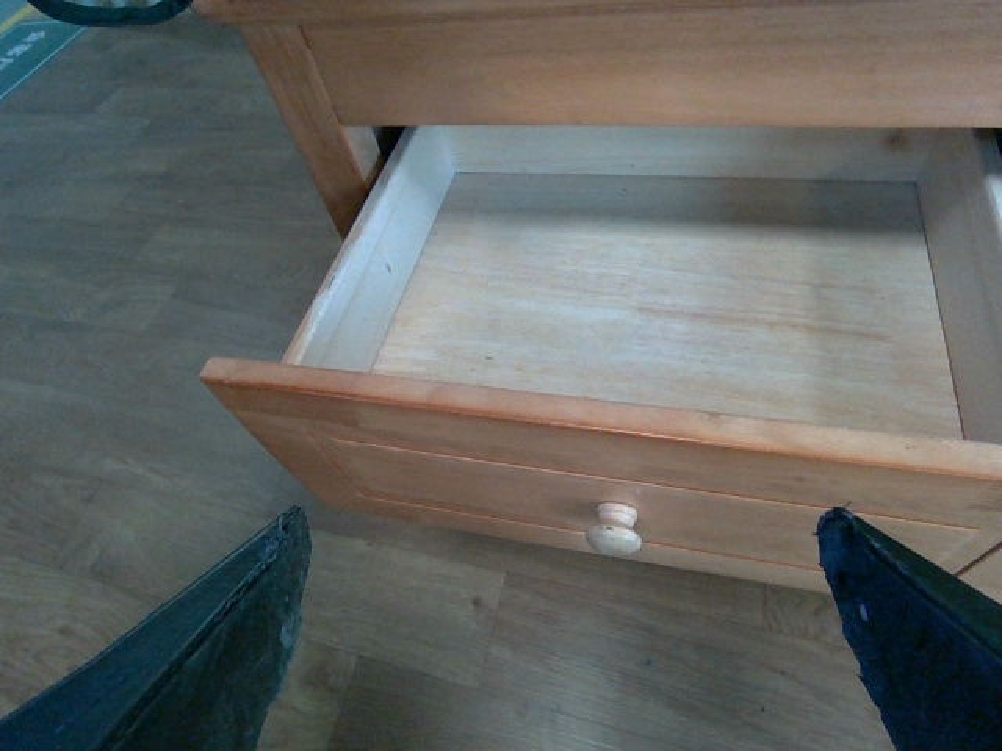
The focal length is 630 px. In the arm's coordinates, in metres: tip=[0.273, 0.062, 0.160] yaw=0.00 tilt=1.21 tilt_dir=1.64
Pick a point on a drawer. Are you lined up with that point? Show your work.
Drawer: pixel (517, 471)
Going straight down, the gripper lands: below the image
Error right in the image ≈ -0.026 m
Error up in the image ≈ 0.098 m
Image right, in the arm's axes = (cos(yaw), sin(yaw)) = (cos(0.00), sin(0.00)) = (1.000, 0.000)
Image up, in the arm's axes = (-sin(yaw), cos(yaw)) = (0.000, 1.000)
Move = error right * image right + error up * image up = -0.026 * (1.000, 0.000) + 0.098 * (0.000, 1.000) = (-0.026, 0.098) m
New position = tip + move = (0.273, 0.062) + (-0.026, 0.098) = (0.247, 0.160) m
Length of the move = sqrt((-0.026)^2 + 0.098^2) = 0.101 m
Lined up (within 0.02 m)? 0.101 >= 0.02, so no
